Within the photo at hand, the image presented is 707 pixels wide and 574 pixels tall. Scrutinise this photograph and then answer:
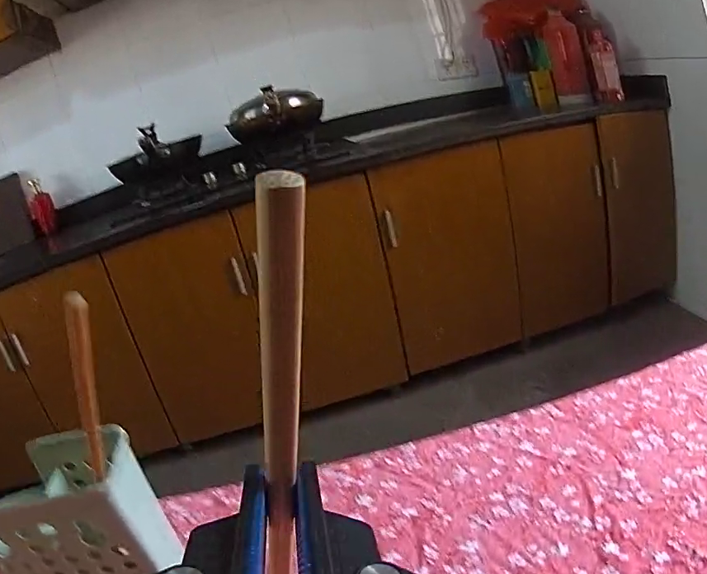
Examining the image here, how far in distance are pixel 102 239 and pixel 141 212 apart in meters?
0.168

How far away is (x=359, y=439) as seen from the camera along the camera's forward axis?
1.468 meters

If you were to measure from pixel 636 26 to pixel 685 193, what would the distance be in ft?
2.087

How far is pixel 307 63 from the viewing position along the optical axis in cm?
179.9

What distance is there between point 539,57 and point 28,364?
6.914ft

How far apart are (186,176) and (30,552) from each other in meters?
1.429

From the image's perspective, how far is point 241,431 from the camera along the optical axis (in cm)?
161.8

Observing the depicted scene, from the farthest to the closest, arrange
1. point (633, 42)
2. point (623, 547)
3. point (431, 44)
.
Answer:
point (431, 44), point (633, 42), point (623, 547)

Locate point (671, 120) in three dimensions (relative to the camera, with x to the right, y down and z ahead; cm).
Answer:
(117.5, -63.7, 153.5)

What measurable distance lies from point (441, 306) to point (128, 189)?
1207 mm

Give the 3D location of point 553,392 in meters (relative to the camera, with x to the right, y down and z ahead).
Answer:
(0.629, 0.308, 1.472)

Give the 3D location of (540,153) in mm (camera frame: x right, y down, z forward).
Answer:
(585, -420, 1474)

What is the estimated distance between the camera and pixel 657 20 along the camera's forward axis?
1.392 meters

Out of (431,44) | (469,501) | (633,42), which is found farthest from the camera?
(431,44)

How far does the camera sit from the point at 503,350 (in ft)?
5.769

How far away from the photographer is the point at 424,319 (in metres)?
1.566

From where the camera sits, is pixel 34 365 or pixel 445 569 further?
pixel 34 365

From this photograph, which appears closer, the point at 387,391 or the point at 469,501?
the point at 469,501

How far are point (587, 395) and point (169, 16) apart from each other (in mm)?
1855

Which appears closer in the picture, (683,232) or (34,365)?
(34,365)

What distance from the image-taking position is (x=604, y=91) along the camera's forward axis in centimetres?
157.4

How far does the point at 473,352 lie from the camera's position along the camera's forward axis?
5.417 ft

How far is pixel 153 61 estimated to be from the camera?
5.472 feet
